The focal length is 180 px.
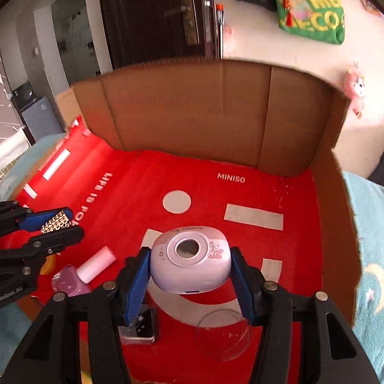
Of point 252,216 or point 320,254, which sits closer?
point 320,254

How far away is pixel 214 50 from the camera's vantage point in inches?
22.72

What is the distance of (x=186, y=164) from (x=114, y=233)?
5.12 inches

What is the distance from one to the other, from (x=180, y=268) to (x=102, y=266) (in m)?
0.10

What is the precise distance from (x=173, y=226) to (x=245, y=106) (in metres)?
0.15

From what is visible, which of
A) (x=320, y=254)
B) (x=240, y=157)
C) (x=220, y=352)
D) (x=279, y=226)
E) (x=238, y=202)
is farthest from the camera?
(x=240, y=157)

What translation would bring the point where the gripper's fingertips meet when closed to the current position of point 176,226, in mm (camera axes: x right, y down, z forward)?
(-15, -10, 57)

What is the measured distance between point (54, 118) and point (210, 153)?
2386 mm

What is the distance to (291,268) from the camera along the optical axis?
0.14m

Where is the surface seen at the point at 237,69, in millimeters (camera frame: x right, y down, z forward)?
(44, -121, 144)

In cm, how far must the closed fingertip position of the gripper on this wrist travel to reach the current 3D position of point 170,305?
5.3

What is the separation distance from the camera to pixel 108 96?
210mm

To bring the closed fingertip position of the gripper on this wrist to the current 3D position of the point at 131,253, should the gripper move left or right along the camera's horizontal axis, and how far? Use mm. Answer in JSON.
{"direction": "left", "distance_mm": 58}

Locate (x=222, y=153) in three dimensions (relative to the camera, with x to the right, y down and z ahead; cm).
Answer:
(3.9, -5.0, 23.1)

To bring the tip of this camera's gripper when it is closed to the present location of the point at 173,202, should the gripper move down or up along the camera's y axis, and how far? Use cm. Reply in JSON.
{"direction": "up", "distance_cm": 3.4}

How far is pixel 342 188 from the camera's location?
0.11 metres

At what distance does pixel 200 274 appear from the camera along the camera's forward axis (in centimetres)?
8.9

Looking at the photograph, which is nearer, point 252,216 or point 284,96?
point 284,96

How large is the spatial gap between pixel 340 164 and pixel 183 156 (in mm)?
198

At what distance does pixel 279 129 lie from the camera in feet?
0.57

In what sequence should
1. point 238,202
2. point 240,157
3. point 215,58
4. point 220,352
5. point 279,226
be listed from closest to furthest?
point 220,352 < point 215,58 < point 279,226 < point 238,202 < point 240,157

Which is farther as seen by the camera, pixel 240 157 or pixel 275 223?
pixel 240 157

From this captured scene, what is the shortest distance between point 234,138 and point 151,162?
11.7 cm

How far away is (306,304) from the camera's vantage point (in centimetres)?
5.8

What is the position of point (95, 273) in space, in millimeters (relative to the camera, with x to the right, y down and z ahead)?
(-90, 75, 139)

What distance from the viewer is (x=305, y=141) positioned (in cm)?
17.1

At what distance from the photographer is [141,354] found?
9.9cm
